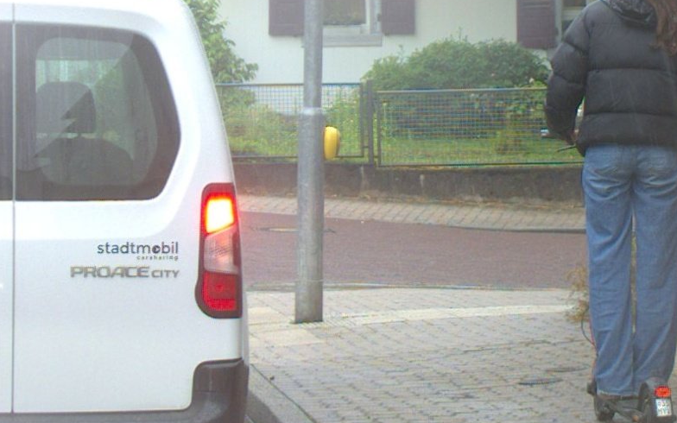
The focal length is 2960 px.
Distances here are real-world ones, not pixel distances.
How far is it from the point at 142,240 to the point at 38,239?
1.02ft

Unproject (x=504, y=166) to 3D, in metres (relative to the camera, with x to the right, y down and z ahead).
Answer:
(1.75, -0.48, 31.29)

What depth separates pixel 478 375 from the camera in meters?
13.9

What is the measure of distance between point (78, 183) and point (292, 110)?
88.2 ft

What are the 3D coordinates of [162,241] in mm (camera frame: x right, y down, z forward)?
(-526, 88, 8845)

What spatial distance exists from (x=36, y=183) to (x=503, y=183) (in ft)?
74.1

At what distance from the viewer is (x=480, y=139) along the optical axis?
124ft

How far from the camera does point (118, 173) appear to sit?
885 cm

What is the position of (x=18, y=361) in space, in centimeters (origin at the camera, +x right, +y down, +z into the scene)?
(-95, 44, 878)

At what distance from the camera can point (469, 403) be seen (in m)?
12.7

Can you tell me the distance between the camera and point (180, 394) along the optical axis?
29.1 feet

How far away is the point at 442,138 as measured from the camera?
3794 centimetres

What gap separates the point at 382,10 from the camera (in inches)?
1653

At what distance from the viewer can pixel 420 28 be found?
41.4m

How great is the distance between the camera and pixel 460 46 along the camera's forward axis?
128 feet
